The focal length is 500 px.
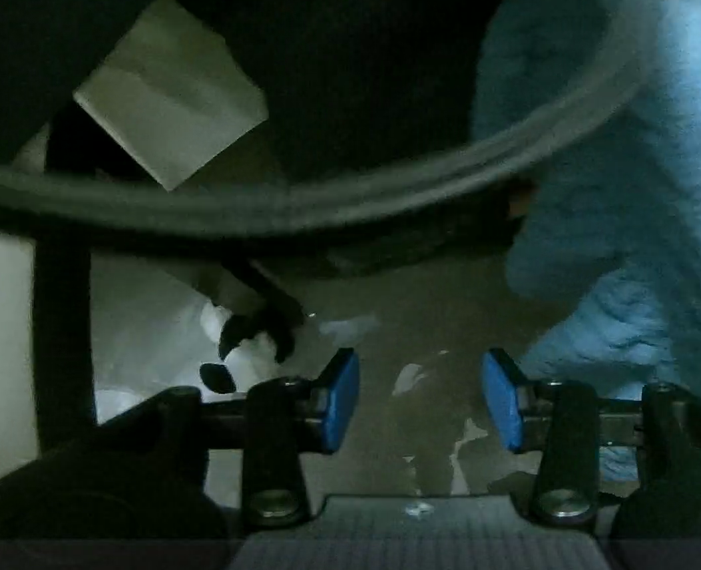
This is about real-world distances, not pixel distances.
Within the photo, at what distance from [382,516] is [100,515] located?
0.121 ft

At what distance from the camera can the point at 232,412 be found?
0.093 m

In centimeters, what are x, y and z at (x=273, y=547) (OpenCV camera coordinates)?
(-1.0, 3.1, 5.2)

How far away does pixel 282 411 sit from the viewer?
9.1 cm

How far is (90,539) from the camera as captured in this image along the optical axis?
0.163 ft

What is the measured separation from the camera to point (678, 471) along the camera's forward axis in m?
0.054

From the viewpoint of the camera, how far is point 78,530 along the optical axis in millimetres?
51

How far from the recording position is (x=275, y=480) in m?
0.067

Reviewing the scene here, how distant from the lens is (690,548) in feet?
0.136

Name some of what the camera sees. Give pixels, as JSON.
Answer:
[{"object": "dim floor", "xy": [432, 316]}, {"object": "cable", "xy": [253, 210]}]

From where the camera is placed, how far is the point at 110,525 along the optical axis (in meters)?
0.052

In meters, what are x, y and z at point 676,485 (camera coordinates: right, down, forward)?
(0.042, 0.028, 0.052)
